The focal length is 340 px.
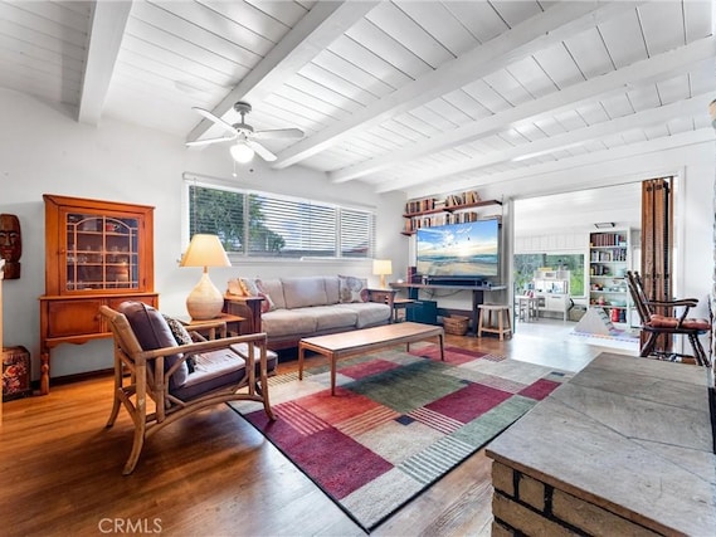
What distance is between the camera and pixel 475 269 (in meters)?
5.23

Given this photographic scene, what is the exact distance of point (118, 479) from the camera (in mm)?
1660

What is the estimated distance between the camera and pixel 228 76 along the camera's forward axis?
2.56 meters

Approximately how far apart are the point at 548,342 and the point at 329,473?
13.6ft

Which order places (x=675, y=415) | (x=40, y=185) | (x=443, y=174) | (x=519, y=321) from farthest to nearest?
(x=519, y=321) → (x=443, y=174) → (x=40, y=185) → (x=675, y=415)

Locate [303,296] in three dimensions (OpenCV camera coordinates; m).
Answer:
(-0.73, 0.37, 4.53)

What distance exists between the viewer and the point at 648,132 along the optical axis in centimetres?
358

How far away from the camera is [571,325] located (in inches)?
282

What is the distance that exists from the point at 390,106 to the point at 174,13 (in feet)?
5.23

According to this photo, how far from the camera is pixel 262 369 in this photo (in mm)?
2220

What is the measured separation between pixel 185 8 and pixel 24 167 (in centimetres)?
229

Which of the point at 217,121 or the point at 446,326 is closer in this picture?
the point at 217,121

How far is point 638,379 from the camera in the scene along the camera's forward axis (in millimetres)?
1650

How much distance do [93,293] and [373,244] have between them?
3982 mm

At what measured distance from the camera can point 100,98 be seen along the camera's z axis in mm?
2726

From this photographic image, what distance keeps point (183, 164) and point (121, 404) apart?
8.56 ft

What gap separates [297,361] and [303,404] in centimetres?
131

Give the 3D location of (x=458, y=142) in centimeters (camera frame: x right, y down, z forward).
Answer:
(107, -134, 355)

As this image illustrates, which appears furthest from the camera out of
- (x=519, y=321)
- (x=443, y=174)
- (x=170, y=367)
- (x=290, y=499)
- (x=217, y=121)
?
(x=519, y=321)

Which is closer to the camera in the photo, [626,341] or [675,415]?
[675,415]

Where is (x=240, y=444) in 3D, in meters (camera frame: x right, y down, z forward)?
(-0.69, 1.04, 1.98)

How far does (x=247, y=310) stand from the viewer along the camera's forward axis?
11.6 ft

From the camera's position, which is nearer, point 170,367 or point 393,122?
point 170,367
